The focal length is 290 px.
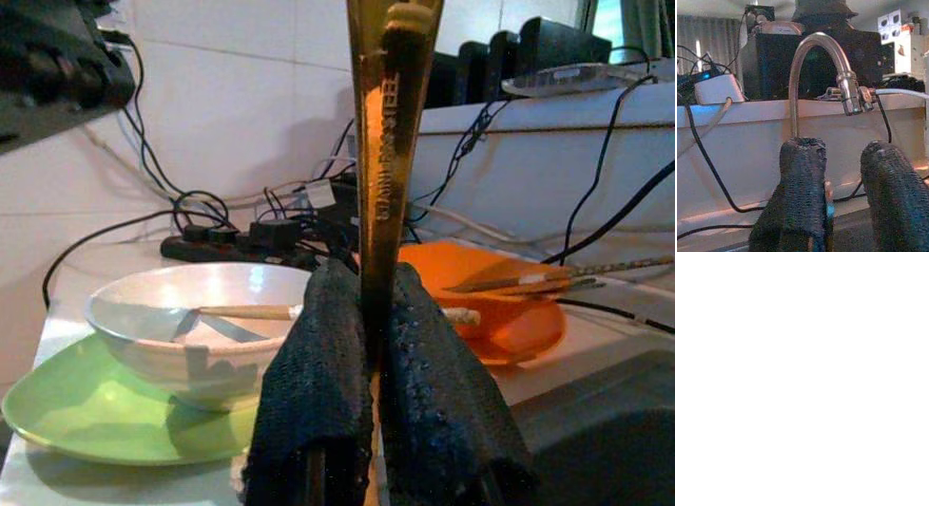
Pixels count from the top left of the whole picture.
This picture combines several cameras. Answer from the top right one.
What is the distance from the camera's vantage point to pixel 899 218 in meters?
0.063

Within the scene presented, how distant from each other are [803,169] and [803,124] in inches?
20.26

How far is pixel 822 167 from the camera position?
0.086 metres

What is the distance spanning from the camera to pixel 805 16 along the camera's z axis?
0.726 meters

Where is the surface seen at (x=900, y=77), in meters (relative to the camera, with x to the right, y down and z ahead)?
(0.271, -0.135, 0.791)

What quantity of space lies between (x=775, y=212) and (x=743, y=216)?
0.505 m

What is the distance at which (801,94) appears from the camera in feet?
2.101

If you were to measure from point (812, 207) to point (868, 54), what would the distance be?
0.669m

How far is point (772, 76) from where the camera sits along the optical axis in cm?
64.8

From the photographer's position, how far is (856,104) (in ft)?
1.232

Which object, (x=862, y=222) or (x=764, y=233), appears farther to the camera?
(x=862, y=222)

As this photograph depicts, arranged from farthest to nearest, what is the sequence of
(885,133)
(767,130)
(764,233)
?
(885,133) → (767,130) → (764,233)

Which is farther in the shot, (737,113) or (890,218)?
(737,113)

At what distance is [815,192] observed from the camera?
69 mm

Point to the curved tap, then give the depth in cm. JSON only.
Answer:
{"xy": [818, 39], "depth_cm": 42.3}

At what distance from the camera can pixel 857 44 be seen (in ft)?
2.215

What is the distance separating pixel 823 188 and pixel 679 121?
1.492ft

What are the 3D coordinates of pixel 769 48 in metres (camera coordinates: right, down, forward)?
(-0.072, -0.170, 0.644)
